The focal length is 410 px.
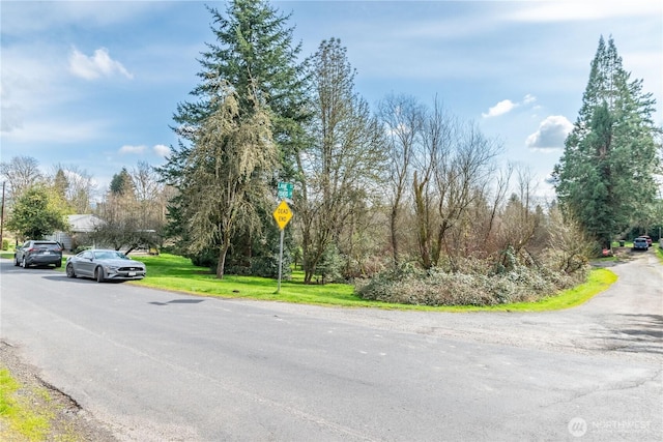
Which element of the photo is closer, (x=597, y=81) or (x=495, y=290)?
(x=495, y=290)

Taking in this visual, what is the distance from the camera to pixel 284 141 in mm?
26531

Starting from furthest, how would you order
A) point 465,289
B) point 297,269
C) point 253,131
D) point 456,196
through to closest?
point 297,269
point 253,131
point 456,196
point 465,289

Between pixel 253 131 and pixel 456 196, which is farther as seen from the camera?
pixel 253 131

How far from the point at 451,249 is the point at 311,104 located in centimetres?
1234

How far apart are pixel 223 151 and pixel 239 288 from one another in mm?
7924

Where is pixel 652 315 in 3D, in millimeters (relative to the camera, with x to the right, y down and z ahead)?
(10534, 3097, 13453)

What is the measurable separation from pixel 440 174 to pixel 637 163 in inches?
1440

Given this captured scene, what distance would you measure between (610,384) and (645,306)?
12577mm

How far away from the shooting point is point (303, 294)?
15938 mm

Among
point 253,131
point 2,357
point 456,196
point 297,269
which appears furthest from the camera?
point 297,269

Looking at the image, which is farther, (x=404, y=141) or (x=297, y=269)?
(x=297, y=269)

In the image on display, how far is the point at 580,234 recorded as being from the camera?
2455 centimetres

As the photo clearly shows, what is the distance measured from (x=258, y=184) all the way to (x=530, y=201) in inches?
595

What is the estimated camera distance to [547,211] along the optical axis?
26875mm

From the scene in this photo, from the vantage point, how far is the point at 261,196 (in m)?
22.9

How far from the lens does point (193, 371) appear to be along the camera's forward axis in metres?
5.89

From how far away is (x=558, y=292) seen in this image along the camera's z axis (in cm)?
1786

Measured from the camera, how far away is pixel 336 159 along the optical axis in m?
22.5

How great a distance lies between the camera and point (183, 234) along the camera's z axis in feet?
84.2

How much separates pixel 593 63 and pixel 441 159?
135ft

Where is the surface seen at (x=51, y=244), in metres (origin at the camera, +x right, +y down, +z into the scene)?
(-17.69, 1.50, 25.84)

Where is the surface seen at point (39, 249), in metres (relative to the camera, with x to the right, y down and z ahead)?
(-17.73, 1.76, 24.89)
